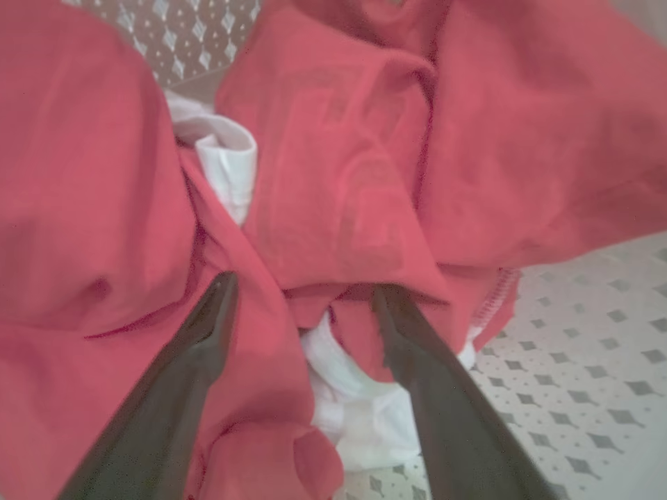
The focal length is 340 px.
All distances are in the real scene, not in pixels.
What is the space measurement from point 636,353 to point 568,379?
27 mm

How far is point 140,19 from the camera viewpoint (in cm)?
10.2

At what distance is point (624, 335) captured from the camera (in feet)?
0.446

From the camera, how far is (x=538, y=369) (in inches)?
6.22

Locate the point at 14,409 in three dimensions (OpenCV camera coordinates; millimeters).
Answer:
(-105, 53, 103)

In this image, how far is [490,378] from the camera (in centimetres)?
17.0

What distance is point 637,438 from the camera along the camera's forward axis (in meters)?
0.119

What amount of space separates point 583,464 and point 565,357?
0.043 metres

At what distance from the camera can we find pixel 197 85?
0.144m

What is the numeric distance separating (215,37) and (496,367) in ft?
0.636

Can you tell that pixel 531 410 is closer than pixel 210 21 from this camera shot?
No

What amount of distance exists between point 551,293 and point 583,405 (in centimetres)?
4.8

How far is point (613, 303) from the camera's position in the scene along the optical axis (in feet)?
0.456

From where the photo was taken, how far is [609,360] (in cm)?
13.8

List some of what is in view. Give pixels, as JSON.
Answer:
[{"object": "red clothing", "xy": [11, 207]}]

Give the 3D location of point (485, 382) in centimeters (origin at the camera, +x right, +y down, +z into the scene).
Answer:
(7.3, 6.4, 17.0)
